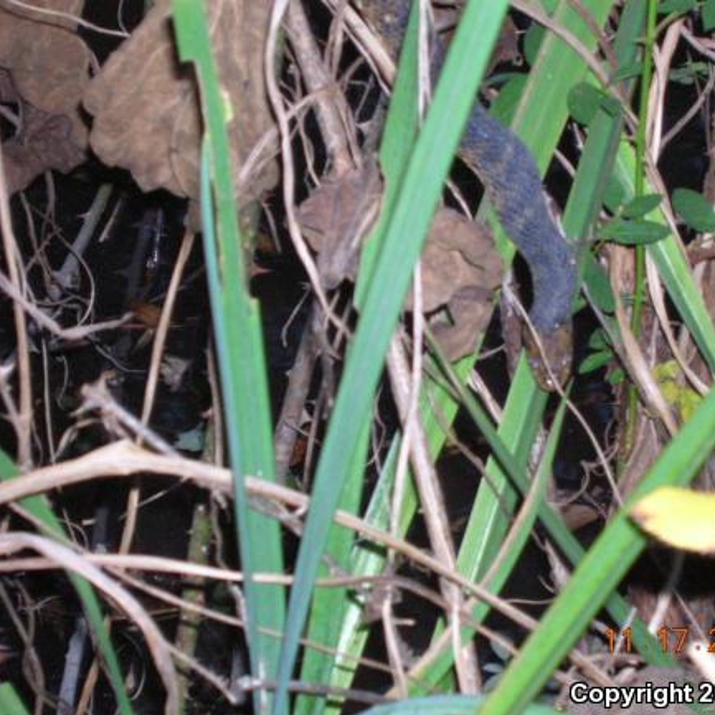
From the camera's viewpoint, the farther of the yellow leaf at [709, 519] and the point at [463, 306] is the point at [463, 306].
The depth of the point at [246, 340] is 512 millimetres.
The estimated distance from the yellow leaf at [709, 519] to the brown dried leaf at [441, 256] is 255 millimetres.
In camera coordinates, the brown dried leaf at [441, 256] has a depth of 649 millimetres.
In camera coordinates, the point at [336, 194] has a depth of 635 millimetres.
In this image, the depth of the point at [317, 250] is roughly 640 millimetres.
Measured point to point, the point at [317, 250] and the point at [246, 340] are 135 millimetres apart.
